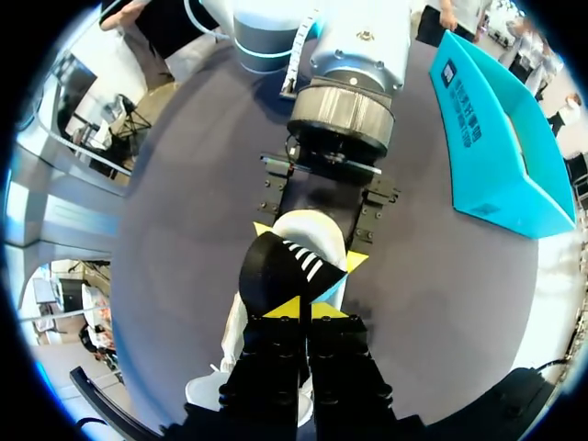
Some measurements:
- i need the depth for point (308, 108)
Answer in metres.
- Depth: 0.092 m.
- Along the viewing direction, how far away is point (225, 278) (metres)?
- About 0.240 m.
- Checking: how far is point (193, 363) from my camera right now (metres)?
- 0.218 m, roughly.
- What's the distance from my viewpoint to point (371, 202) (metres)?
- Its depth is about 0.171 m.
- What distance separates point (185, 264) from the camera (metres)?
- It's about 0.248 m away.
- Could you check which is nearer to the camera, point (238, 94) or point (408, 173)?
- Point (408, 173) is nearer the lens.
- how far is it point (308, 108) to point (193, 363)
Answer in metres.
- I get 0.369 m.
